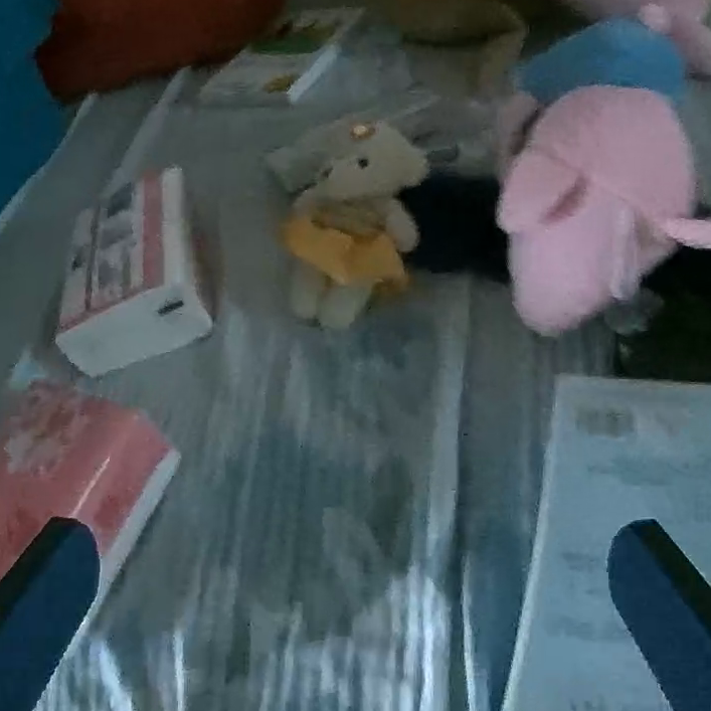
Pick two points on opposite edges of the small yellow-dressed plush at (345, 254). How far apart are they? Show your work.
Physical size ~ 11.1 cm
Opposite edges: (330, 327), (374, 123)
Size in pixels = sqrt((374 - 330)**2 + (327 - 123)**2) = 209 px
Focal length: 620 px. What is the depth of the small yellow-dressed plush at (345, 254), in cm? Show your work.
Depth = focal length * physical size / size in pixels = 620 * 11.1 / 209 = 32.9 cm
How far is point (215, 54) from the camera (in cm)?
56.2
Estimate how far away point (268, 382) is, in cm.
32.2
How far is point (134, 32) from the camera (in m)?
0.53
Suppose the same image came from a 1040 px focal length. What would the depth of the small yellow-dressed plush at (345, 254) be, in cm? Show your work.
Depth = focal length * physical size / size in pixels = 1040 * 11.1 / 209 = 55.2 cm
